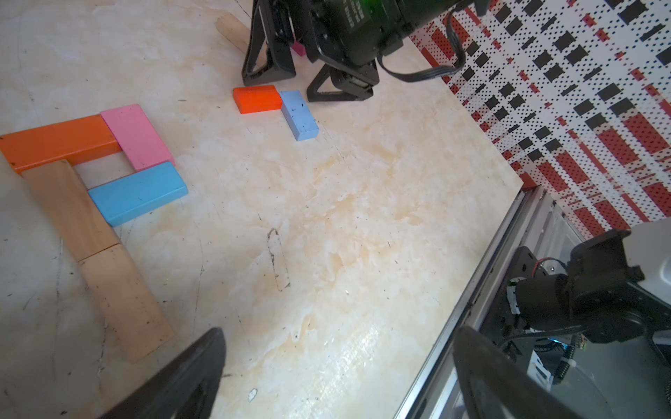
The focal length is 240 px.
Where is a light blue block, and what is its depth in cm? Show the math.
Pixel: (304, 127)
Edges: (285, 91), (309, 138)
Apparent size = sqrt((309 - 285)^2 + (138 - 91)^2) = 53 px
Real size: about 6.3 cm
Depth = focal length * real size / apparent size = 240 * 6.3 / 53 = 28.5 cm
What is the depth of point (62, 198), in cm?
17.0
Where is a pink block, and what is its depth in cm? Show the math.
Pixel: (136, 136)
Edges: (118, 108), (155, 165)
Apparent size = sqrt((155 - 118)^2 + (165 - 108)^2) = 68 px
Real size: about 6.0 cm
Depth = focal length * real size / apparent size = 240 * 6.0 / 68 = 21.2 cm
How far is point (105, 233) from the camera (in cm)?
17.2
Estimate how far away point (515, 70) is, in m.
0.463
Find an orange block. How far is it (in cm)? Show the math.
Pixel: (257, 98)
Edges: (235, 101), (279, 96)
Apparent size = sqrt((279 - 235)^2 + (101 - 96)^2) = 44 px
Real size: about 5.2 cm
Depth = focal length * real size / apparent size = 240 * 5.2 / 44 = 28.4 cm
